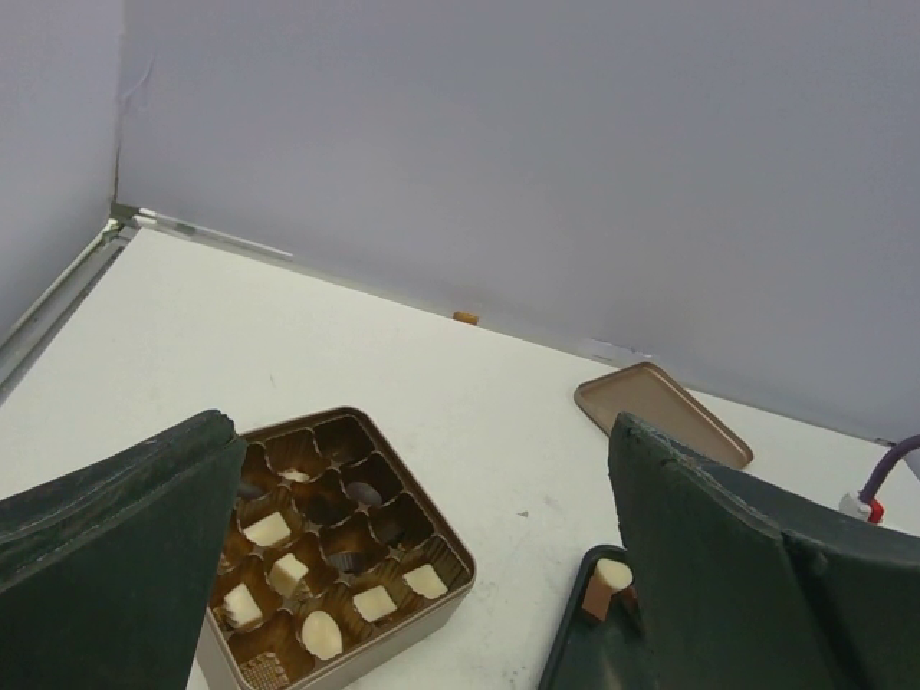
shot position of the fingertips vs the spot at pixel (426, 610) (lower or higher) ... Higher
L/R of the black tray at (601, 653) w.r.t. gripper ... Right
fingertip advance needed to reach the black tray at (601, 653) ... 5 centimeters
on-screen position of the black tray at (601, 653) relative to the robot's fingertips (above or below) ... Below
